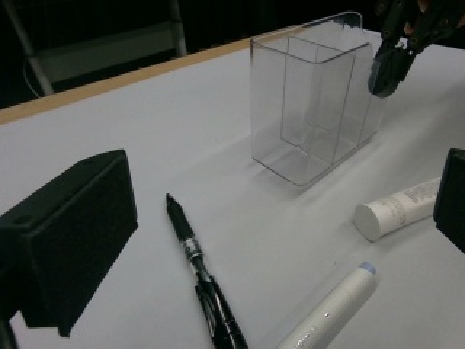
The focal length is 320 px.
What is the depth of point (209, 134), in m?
0.35
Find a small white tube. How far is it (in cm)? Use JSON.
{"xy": [384, 214], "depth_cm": 21.4}
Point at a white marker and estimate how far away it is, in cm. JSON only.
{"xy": [316, 330], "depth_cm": 16.7}
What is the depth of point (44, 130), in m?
0.37
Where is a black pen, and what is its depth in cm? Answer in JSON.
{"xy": [225, 335], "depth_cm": 17.0}
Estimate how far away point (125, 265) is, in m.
0.22
